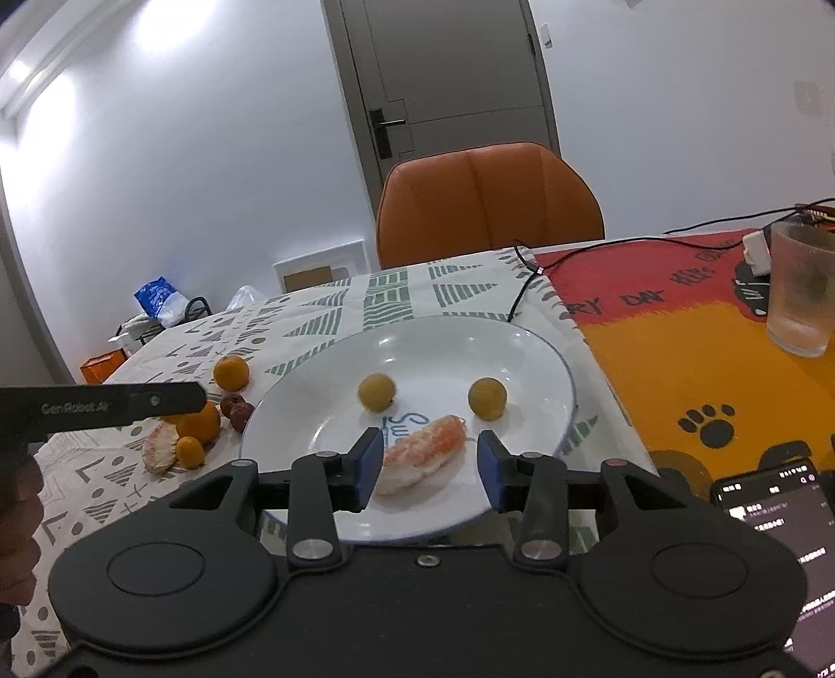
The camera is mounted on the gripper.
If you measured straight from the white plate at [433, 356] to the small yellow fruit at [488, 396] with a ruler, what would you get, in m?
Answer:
0.079
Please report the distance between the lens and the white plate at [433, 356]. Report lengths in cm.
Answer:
30.2
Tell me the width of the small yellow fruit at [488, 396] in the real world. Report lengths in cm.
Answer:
2.4
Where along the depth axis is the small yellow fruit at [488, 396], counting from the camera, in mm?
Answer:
235
